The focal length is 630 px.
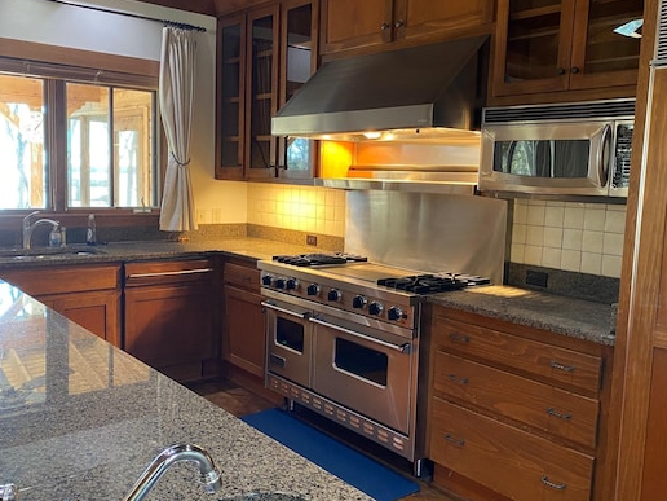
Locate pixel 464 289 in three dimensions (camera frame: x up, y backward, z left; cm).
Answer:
(-19, -311, -64)

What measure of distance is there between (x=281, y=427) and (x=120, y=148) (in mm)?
2296

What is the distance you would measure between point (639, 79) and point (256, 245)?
9.65 ft

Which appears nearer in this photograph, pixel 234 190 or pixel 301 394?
pixel 301 394

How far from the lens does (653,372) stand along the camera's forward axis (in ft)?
6.83

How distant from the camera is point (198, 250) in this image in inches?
166

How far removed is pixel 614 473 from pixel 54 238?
343 centimetres

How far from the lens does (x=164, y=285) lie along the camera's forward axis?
4061 mm

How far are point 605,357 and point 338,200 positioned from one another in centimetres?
229

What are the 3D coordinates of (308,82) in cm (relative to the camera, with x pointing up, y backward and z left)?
(101, -376, 15)

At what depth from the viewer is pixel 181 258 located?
4.11 m

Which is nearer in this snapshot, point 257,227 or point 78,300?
point 78,300

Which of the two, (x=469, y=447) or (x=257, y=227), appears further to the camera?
(x=257, y=227)

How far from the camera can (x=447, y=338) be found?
2.86m

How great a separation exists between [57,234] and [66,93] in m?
0.94

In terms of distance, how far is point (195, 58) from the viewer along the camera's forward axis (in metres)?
4.60

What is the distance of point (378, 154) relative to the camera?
13.0ft

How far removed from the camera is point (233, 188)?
4968mm

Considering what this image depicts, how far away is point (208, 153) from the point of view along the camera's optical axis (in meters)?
4.81

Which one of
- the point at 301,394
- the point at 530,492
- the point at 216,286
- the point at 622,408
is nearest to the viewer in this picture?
the point at 622,408

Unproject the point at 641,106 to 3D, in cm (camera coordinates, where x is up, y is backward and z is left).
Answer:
(46, -207, -100)

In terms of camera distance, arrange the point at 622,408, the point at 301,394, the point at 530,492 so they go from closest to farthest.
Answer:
the point at 622,408
the point at 530,492
the point at 301,394

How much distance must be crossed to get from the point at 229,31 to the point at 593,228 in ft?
9.76
